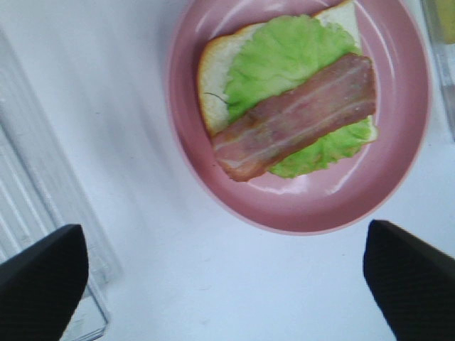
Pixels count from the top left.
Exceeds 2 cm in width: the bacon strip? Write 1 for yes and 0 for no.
1
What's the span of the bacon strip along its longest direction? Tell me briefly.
13.2 cm end to end.
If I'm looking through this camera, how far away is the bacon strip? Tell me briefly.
The camera is 25.4 cm from the bacon strip.
